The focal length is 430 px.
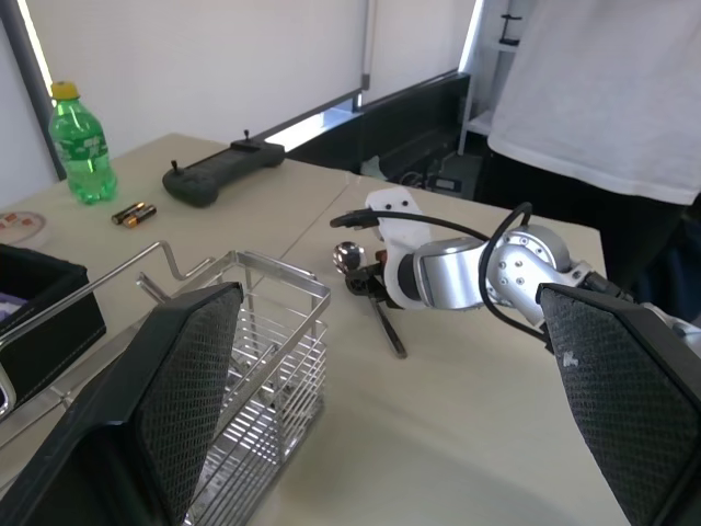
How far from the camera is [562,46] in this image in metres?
0.72

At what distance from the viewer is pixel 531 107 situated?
2.579ft

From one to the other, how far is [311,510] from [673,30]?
0.79m

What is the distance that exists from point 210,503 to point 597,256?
58.9 cm

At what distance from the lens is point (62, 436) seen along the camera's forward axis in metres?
0.06

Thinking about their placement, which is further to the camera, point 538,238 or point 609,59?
point 609,59

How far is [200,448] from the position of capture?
74mm

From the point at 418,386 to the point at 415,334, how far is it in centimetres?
6.3

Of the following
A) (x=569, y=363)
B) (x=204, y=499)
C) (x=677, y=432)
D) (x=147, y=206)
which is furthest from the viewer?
(x=147, y=206)

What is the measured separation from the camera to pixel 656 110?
681 mm

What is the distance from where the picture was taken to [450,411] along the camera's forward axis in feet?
1.21

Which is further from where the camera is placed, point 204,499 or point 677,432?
point 204,499

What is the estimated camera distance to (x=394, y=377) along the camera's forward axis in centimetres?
39.2

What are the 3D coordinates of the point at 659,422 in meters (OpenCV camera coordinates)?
(0.046, 0.024, 0.063)

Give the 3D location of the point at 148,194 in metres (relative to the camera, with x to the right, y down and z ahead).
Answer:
(-0.300, -0.103, 0.646)

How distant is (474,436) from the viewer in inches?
13.76

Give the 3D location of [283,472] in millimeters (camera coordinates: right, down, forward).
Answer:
(-48, 152, 313)

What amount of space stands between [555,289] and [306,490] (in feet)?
0.89

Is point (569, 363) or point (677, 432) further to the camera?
point (569, 363)

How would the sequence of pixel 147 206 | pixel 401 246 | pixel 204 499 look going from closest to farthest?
pixel 204 499 → pixel 401 246 → pixel 147 206

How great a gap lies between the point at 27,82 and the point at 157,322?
3.113ft

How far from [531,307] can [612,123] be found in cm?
59.5

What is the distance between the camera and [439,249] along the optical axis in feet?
1.14
